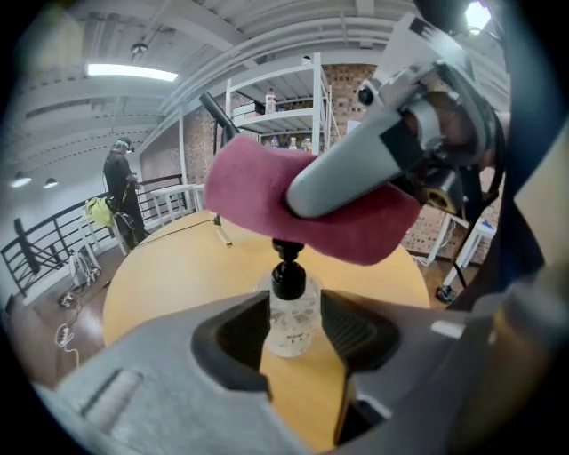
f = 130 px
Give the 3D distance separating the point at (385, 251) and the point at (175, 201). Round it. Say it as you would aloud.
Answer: Three hundred forty-nine centimetres.
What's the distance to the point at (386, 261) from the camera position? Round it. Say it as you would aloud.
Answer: Thirty-one centimetres.
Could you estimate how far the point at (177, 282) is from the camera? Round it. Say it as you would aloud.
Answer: Twenty-two centimetres.
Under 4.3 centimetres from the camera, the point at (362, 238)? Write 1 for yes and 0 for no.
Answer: 0
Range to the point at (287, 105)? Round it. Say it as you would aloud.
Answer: One hundred thirty-seven centimetres.
